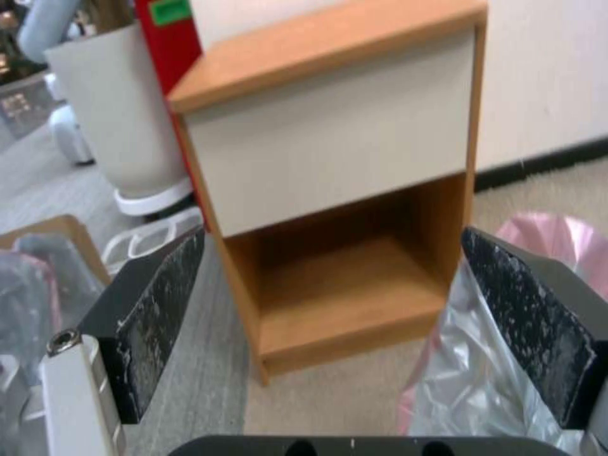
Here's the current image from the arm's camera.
the spot at (370, 44) depth estimate - 13.4 inches
3D distance between the spot at (134, 81) and the spot at (370, 44) - 32.8 inches
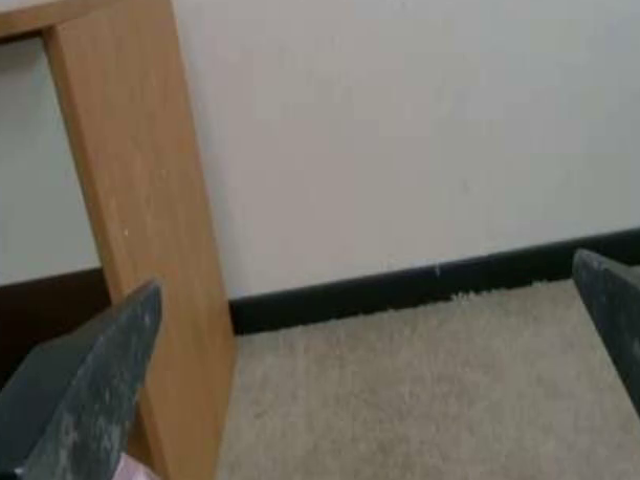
the spot at (57, 219) depth estimate - 17.3 inches
3D distance between the spot at (502, 317) and the spot at (247, 283) - 16.8 inches
